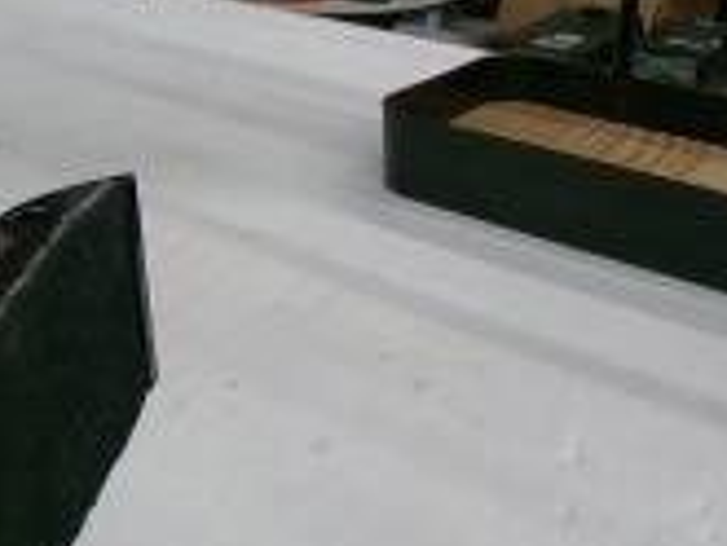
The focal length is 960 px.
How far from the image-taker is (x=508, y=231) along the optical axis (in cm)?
31.0

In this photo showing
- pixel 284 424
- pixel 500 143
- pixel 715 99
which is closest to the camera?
pixel 284 424

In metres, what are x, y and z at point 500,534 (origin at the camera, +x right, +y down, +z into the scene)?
(0.027, 0.050, 0.189)

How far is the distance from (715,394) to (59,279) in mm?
186

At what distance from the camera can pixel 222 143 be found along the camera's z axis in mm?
378

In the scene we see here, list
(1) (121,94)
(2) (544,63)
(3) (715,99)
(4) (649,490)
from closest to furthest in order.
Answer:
1. (4) (649,490)
2. (3) (715,99)
3. (2) (544,63)
4. (1) (121,94)

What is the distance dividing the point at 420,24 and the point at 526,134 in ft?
8.371

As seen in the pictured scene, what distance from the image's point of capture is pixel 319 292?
0.272m

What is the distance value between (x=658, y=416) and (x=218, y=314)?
0.117 meters

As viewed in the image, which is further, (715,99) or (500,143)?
(715,99)

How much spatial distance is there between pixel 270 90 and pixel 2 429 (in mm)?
381

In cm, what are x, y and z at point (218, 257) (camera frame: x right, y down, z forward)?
(-4.3, -0.5, 29.2)

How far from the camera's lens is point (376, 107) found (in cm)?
41.8

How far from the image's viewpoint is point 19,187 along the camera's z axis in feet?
1.106

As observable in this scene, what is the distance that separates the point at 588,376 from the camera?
0.773ft

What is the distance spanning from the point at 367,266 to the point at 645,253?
8.3 cm

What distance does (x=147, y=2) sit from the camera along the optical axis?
0.599 metres

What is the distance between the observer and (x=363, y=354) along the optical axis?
0.804 ft

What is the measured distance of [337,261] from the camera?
28.8cm

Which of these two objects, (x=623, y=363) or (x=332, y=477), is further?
(x=623, y=363)

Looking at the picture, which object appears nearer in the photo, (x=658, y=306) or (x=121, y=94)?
(x=658, y=306)

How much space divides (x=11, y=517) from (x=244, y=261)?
0.213 meters

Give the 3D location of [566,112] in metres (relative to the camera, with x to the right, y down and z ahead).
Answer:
(0.083, -0.066, 0.384)
